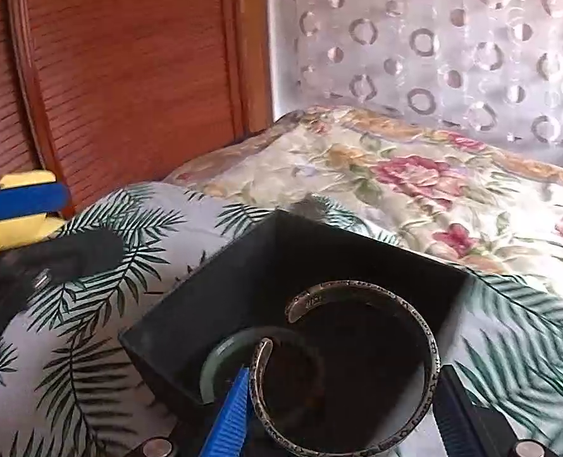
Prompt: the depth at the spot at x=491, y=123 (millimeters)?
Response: approximately 1724 millimeters

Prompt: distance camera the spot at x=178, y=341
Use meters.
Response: approximately 0.205 meters

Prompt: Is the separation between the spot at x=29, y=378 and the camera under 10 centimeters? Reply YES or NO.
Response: NO

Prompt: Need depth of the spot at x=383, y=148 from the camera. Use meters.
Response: approximately 1.193 meters

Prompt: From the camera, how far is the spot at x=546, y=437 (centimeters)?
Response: approximately 14.6 centimeters

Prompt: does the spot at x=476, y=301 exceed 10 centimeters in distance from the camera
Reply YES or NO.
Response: YES

